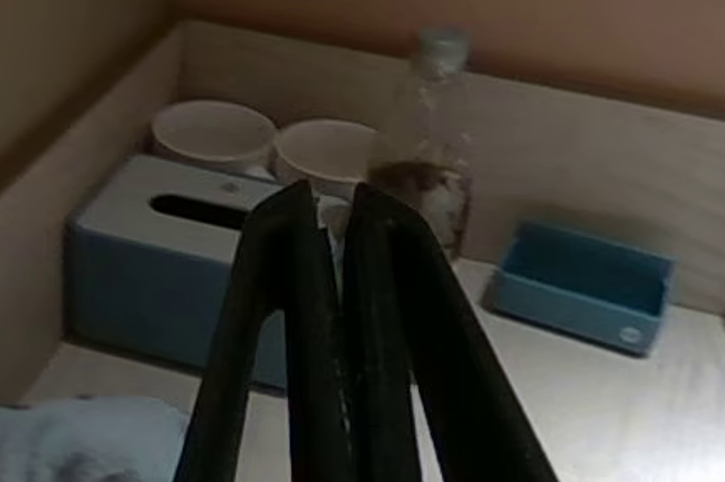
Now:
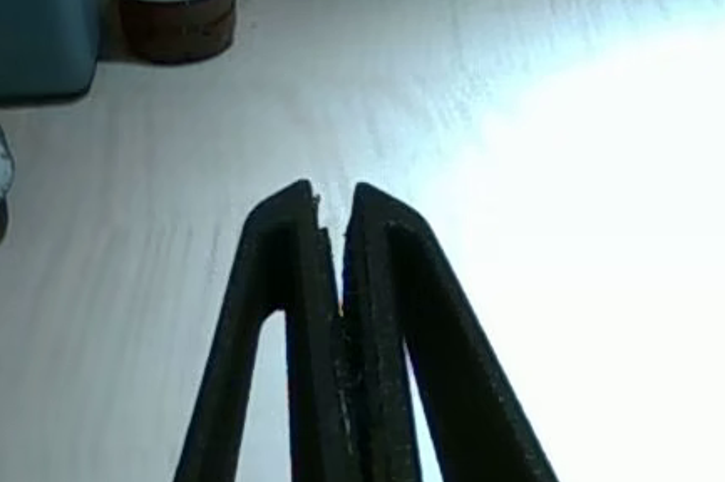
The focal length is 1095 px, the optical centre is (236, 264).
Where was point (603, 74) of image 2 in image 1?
out of view
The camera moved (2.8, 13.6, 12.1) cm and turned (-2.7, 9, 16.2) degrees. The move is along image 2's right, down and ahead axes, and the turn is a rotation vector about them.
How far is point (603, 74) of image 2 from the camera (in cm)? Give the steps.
Match in image 1: out of view, so can't triangulate
Depth by eye ≈ 55.7 cm
